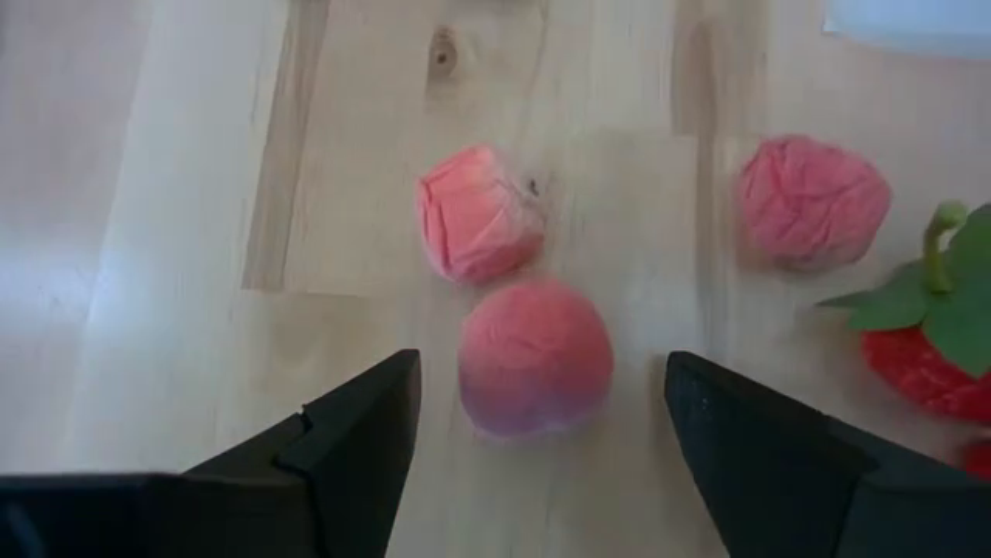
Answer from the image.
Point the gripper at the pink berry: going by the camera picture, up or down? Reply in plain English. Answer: Needs to go up.
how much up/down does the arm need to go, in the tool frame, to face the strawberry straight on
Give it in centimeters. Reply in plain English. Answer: Looks like 1.5 centimeters up.
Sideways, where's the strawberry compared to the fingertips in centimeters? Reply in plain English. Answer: 6.8 centimeters to the right.
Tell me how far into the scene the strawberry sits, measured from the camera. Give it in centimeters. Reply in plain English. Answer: It's about 9.0 centimeters away.
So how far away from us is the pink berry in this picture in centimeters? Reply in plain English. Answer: Estimated at 9.5 centimeters.
